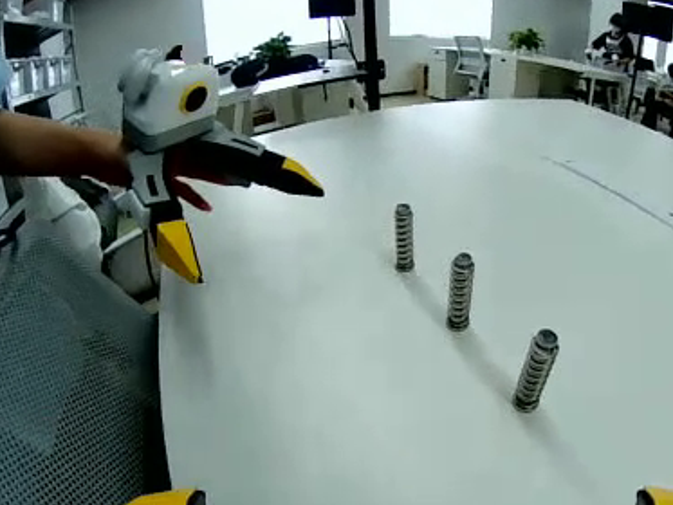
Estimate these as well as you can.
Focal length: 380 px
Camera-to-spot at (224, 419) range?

The spot at (224, 419) sits about 22.1 cm away.

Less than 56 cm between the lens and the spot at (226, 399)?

Yes.

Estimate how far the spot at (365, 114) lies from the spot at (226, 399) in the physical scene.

Close to 76.6 cm.

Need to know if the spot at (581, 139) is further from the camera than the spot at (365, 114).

No.

